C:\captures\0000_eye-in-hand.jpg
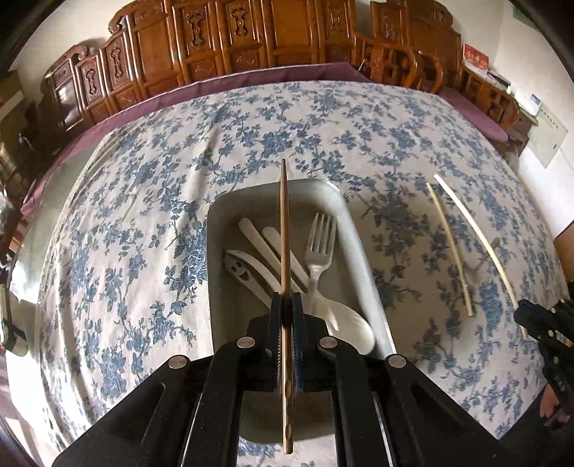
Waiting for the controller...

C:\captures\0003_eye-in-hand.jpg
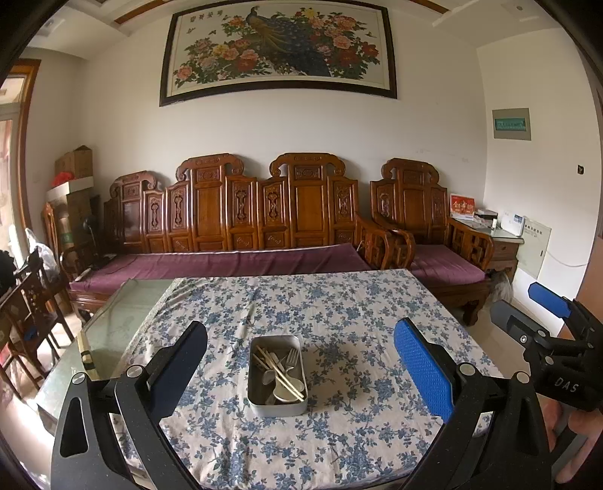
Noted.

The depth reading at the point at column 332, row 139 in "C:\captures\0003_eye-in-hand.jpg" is 1.484 m.
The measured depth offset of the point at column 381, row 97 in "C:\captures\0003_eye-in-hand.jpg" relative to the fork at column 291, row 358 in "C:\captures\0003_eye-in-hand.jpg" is 0.817 m.
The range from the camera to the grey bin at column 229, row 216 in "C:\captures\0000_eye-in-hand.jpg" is 0.211 m.
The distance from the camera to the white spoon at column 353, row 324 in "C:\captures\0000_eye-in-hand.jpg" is 0.166 m.
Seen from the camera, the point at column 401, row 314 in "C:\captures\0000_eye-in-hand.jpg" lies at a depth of 0.188 m.
